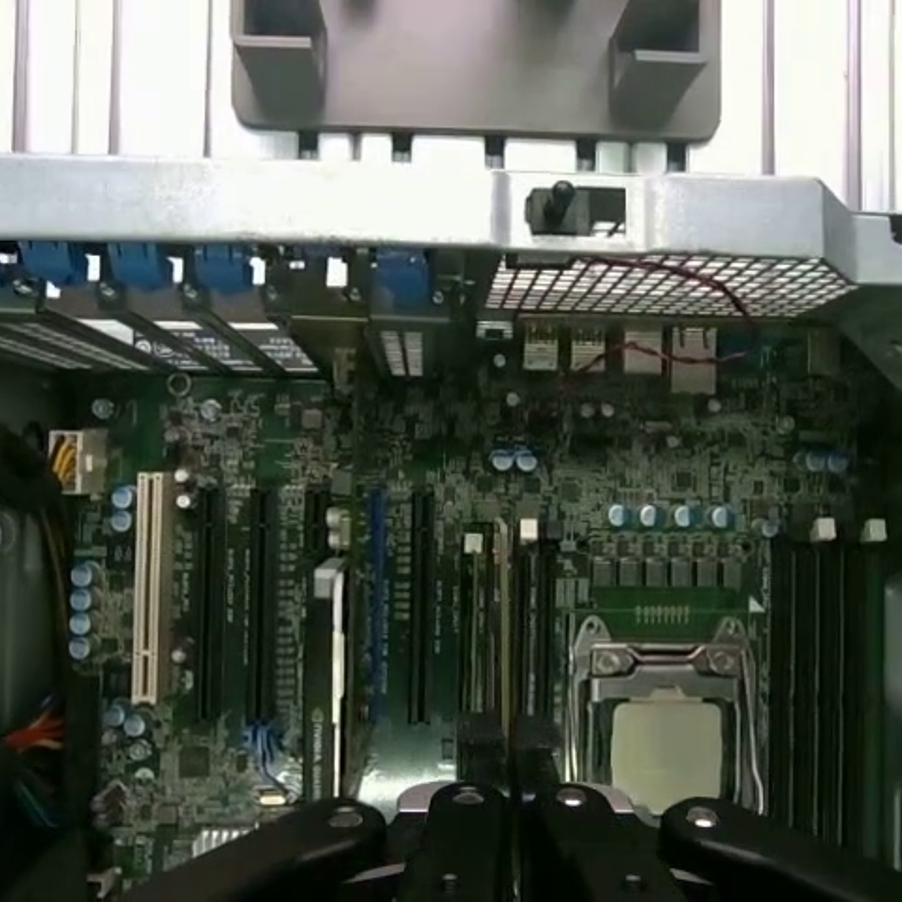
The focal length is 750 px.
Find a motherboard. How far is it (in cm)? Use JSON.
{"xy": [329, 577], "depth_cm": 22.9}
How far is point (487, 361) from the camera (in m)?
0.295
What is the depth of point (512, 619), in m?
0.290
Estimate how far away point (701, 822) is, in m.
0.107
